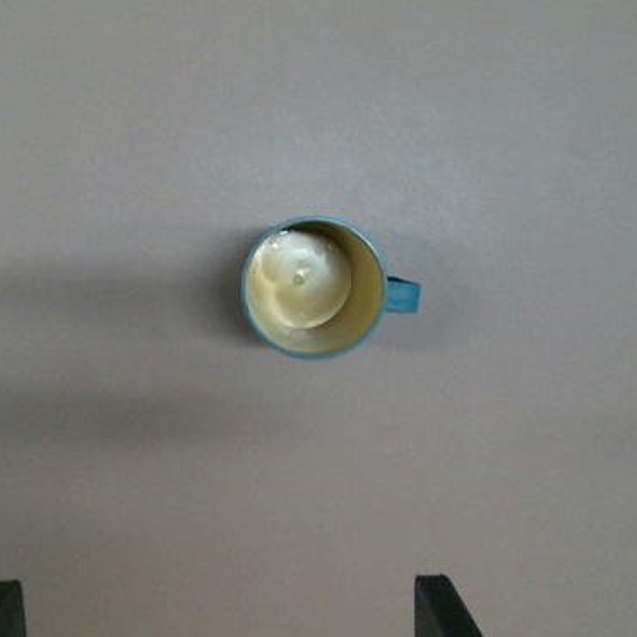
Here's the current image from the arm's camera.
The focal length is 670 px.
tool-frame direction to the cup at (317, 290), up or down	Up.
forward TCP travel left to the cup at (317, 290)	30 cm.
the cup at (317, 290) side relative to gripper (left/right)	Right.
